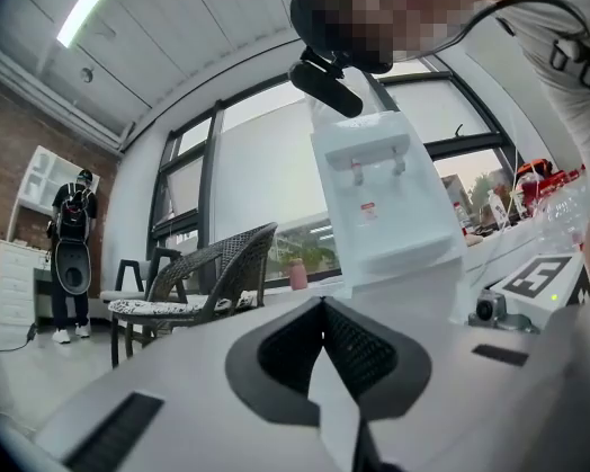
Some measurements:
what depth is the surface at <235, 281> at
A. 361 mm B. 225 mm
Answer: A
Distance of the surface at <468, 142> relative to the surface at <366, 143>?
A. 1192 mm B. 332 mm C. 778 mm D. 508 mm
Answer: A
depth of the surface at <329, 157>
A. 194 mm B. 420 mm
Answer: B
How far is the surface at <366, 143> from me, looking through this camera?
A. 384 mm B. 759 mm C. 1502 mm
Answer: A
